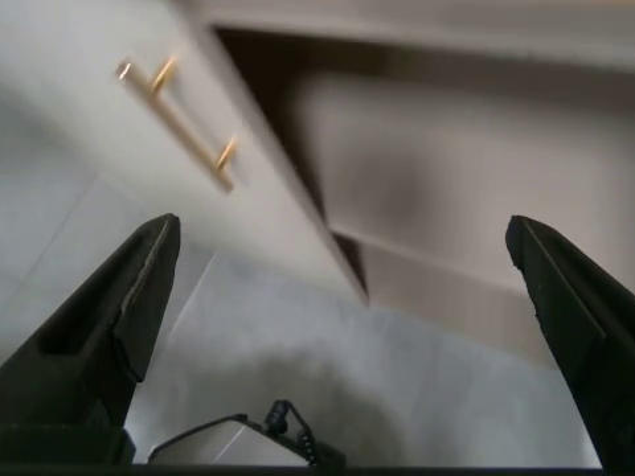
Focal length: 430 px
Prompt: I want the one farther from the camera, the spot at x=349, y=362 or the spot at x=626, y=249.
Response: The spot at x=349, y=362.

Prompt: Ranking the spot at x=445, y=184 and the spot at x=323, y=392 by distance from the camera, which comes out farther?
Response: The spot at x=323, y=392.

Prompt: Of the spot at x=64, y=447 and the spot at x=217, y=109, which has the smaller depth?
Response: The spot at x=64, y=447.

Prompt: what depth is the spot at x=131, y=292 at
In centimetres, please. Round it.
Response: ~9 centimeters.

